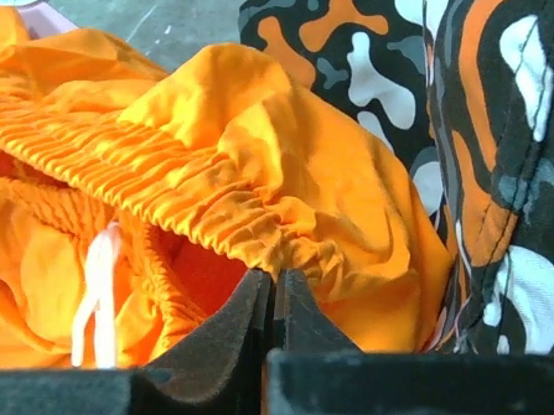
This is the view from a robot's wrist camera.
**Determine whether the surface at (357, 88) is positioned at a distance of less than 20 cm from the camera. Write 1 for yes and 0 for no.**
0

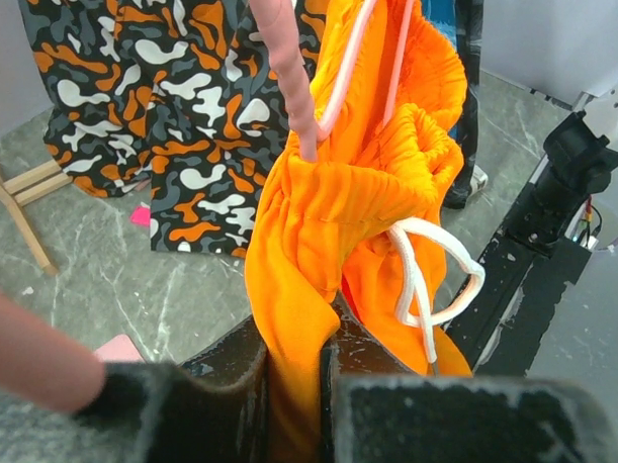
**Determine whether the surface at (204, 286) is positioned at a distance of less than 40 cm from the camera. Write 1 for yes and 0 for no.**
0

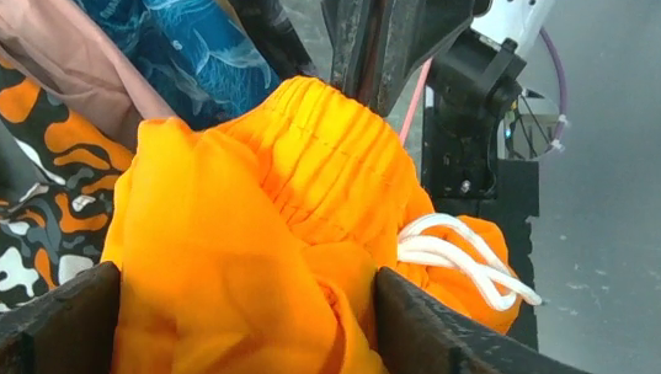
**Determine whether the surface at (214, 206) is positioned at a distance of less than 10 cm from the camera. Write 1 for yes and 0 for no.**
0

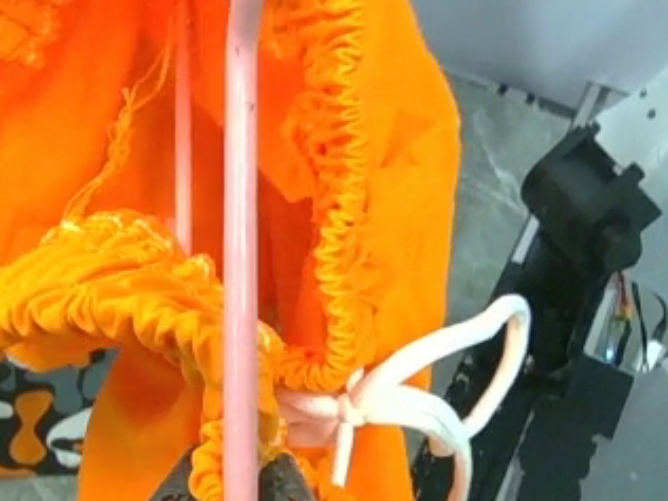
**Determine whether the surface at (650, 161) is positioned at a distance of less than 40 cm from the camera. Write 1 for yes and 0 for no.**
0

